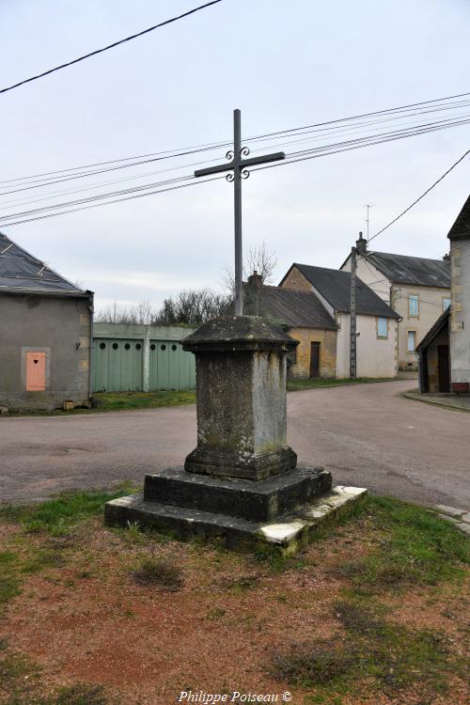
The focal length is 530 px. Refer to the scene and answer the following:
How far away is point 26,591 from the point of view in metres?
3.12

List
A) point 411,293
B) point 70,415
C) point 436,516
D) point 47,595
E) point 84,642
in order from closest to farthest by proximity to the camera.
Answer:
point 84,642 < point 47,595 < point 436,516 < point 70,415 < point 411,293

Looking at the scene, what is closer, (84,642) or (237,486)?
(84,642)

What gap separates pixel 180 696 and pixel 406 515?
9.97 ft

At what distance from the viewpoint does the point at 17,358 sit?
13805mm

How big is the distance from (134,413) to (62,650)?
462 inches

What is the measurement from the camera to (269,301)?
2906 cm

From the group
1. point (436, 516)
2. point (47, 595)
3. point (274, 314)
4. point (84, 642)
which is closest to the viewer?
point (84, 642)

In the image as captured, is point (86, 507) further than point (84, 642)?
Yes

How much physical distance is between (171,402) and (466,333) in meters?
11.0

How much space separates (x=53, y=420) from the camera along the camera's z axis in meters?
12.4

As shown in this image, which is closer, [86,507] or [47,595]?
[47,595]

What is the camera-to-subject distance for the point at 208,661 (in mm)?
2445

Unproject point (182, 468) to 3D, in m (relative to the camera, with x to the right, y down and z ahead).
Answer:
(-0.46, 1.03, 4.71)

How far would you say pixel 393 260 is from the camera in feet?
132

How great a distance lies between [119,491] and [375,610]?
10.4 ft

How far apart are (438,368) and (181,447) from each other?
15.6m

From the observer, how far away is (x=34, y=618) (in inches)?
111

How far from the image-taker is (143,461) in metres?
7.35

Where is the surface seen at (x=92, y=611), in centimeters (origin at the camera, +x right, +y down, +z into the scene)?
(-77, 141, 289)

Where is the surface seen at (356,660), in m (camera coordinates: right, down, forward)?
(0.56, 1.42, 2.45)

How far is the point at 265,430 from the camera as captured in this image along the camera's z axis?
4473 millimetres

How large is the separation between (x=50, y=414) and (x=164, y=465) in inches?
302
